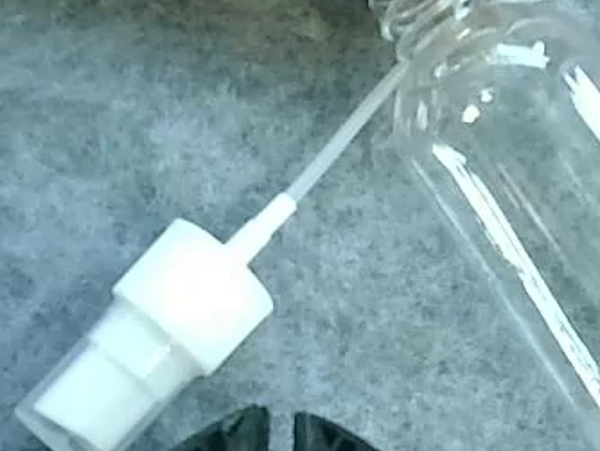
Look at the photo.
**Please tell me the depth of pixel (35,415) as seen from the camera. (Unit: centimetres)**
About 12.7 centimetres.

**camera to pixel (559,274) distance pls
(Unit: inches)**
That's 6.3 inches.

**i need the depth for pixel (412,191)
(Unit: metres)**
It's roughly 0.158 metres from the lens.

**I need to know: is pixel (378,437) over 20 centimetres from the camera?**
nope

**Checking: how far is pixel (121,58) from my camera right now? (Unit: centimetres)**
I'd estimate 15.5 centimetres.

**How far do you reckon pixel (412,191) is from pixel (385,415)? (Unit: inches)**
Roughly 1.7 inches in a straight line.

